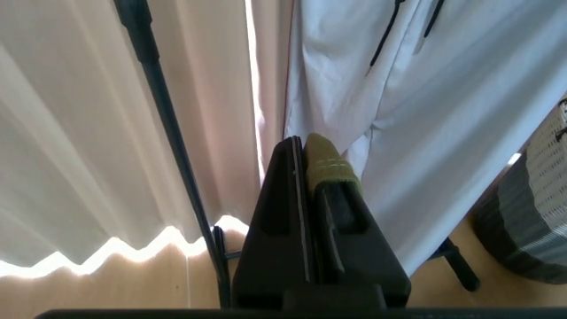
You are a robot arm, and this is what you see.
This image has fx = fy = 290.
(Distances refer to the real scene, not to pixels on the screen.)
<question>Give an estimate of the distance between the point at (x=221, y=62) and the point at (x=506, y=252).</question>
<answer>In the real scene, the point at (x=221, y=62) and the point at (x=506, y=252) are separated by 1.001 metres, point to point.</answer>
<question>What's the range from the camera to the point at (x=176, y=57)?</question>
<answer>From the lens, the point at (x=176, y=57) is about 0.577 metres away.</answer>
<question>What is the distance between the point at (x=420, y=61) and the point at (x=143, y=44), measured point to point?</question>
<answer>Taking depth into account, the point at (x=420, y=61) and the point at (x=143, y=44) are 0.326 metres apart.</answer>
